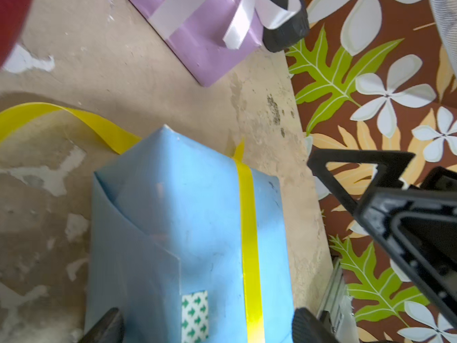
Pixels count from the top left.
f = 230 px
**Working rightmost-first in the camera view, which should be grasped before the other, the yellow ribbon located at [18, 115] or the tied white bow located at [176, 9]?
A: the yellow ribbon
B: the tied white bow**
B: the tied white bow

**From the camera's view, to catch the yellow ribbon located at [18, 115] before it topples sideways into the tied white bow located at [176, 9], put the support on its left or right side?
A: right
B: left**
A: right

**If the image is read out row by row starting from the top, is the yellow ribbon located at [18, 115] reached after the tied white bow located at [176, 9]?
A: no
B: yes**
B: yes

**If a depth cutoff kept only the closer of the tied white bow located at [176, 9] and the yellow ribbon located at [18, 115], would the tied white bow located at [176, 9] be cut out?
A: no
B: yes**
B: yes

